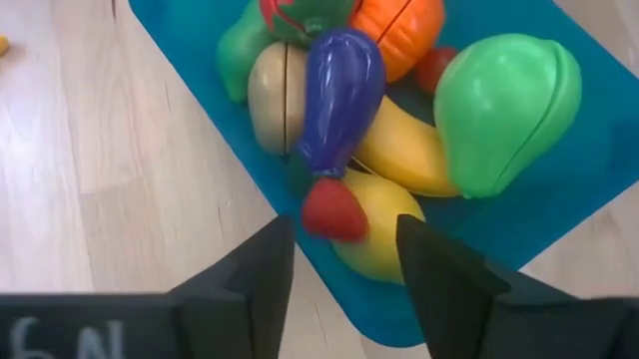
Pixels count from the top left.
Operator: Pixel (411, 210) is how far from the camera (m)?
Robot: 0.141 m
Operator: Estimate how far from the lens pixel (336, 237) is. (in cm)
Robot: 13.3 cm
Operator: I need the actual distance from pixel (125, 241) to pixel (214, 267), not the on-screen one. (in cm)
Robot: 16.2 cm
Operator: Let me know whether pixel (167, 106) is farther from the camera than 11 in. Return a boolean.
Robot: False
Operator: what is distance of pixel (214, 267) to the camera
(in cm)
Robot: 6.7 cm
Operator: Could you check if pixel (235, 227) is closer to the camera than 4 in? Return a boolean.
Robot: False
